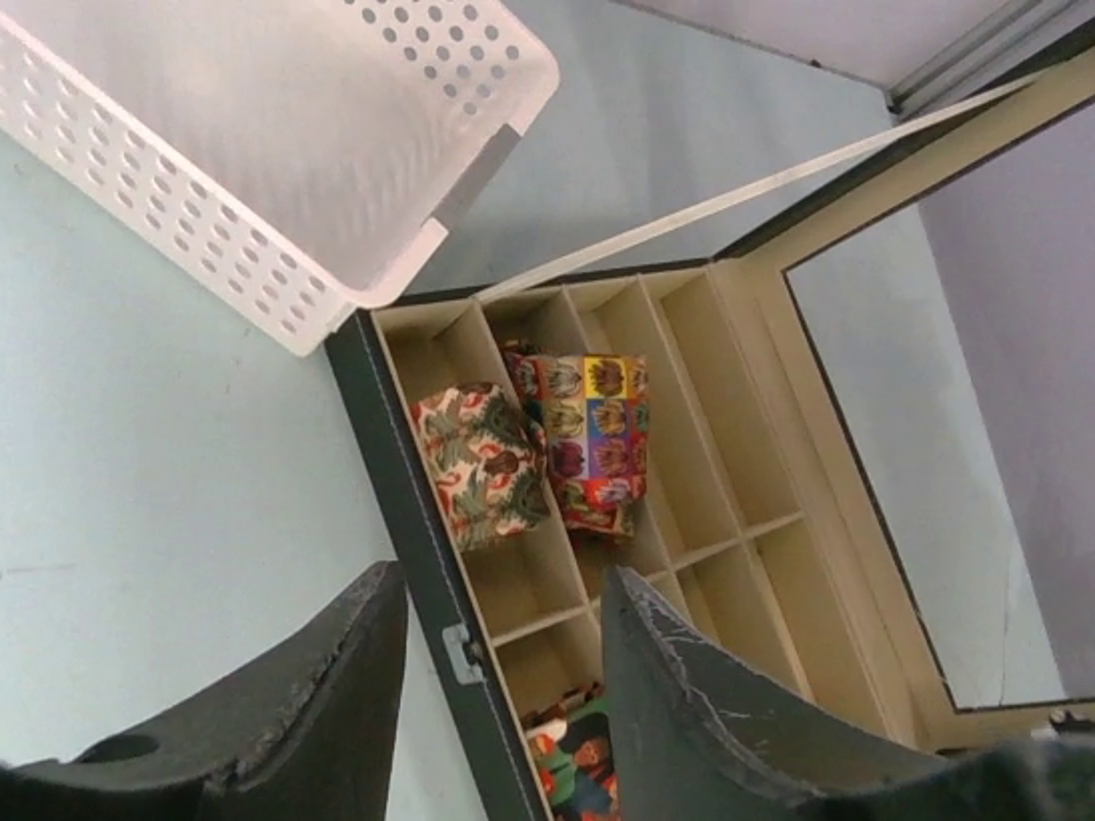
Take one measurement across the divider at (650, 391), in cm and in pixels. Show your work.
Actual size: about 15.9 cm
Endpoints: (614, 294), (708, 548)
Size in pixels = sqrt((708 - 614)^2 + (548 - 294)^2) = 271 px
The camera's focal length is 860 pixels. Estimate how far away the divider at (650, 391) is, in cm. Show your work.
Depth = focal length * actual size / size in pixels = 860 * 15.9 / 271 = 50.5 cm
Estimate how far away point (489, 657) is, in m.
0.387
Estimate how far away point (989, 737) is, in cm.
50.1
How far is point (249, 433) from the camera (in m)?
0.406
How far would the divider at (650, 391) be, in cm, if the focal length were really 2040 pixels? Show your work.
Depth = focal length * actual size / size in pixels = 2040 * 15.9 / 271 = 119.7 cm
